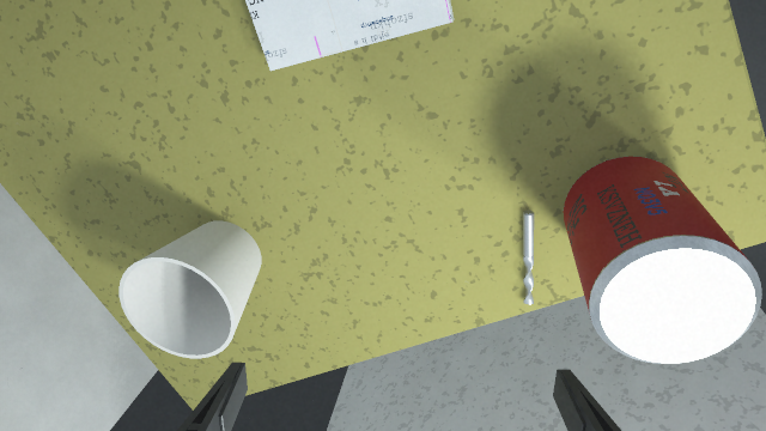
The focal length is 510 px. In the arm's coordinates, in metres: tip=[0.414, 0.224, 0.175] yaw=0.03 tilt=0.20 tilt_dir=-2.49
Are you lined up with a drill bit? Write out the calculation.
Drill bit: at (528, 254)
Where the gripper would land: (450, 143)
Offset right in the image ≈ 0.060 m
Offset up in the image ≈ -0.075 m
Image right, in the arm's axes = (cos(yaw), sin(yaw)) = (cos(0.03), sin(0.03)) = (1.000, 0.030)
Image up, in the arm's axes = (-sin(yaw), cos(yaw)) = (-0.030, 1.000)
Move = offset right · image right + offset up · image up = 0.060 · (1.000, 0.030) + (-0.075) · (-0.030, 1.000) = (0.062, -0.073) m
New position = tip + move = (0.414, 0.224) + (0.062, -0.073) = (0.476, 0.151) m
Length of the move = √(0.062² + (-0.073)²) = 0.096 m
Lined up (within 0.02 m)? 0.096 ≥ 0.02, so no
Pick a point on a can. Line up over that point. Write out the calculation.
Can: at (656, 263)
Where the gripper would land: (450, 143)
Offset right in the image ≈ 0.101 m
Offset up in the image ≈ -0.013 m
Image right, in the arm's axes = (cos(yaw), sin(yaw)) = (cos(0.03), sin(0.03)) = (1.000, 0.030)
Image up, in the arm's axes = (-sin(yaw), cos(yaw)) = (-0.030, 1.000)
Move = offset right · image right + offset up · image up = 0.101 · (1.000, 0.030) + (-0.013) · (-0.030, 1.000) = (0.101, -0.010) m
New position = tip + move = (0.414, 0.224) + (0.101, -0.010) = (0.515, 0.214) m
Length of the move = √(0.101² + (-0.010)²) = 0.101 m
Already lined up (within 0.02 m)? 0.101 ≥ 0.02, so no
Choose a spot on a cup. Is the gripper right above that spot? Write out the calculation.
Cup: at (186, 296)
Where the gripper would land: (450, 143)
Offset right in the image ≈ -0.194 m
Offset up in the image ≈ -0.129 m
Image right, in the arm's axes = (cos(yaw), sin(yaw)) = (cos(0.03), sin(0.03)) = (1.000, 0.030)
Image up, in the arm's axes = (-sin(yaw), cos(yaw)) = (-0.030, 1.000)
Move = offset right · image right + offset up · image up = -0.194 · (1.000, 0.030) + (-0.129) · (-0.030, 1.000) = (-0.190, -0.135) m
New position = tip + move = (0.414, 0.224) + (-0.190, -0.135) = (0.224, 0.089) m
Length of the move = √((-0.190)² + (-0.135)²) = 0.233 m
Lined up (within 0.02 m)? 0.233 ≥ 0.02, so no
